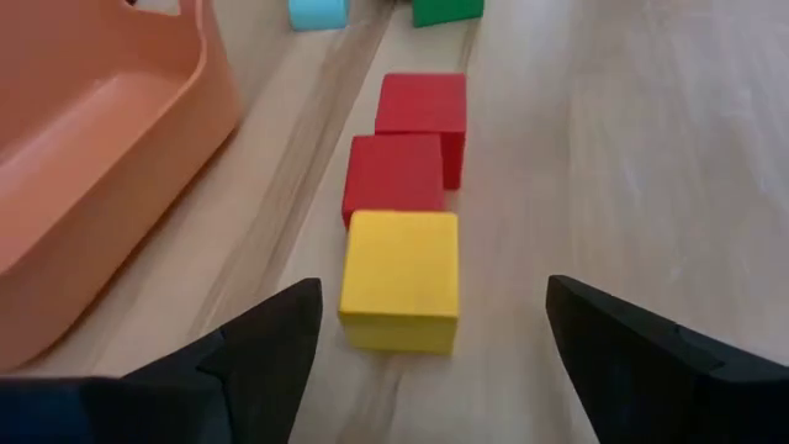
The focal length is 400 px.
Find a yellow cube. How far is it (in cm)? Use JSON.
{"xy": [398, 278], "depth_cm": 10.0}
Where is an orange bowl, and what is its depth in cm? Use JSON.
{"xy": [88, 160], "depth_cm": 17.0}
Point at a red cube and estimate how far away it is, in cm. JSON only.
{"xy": [392, 176], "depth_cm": 12.0}
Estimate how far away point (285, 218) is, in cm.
14.7
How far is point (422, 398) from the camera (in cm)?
11.0
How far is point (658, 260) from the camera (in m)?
0.128
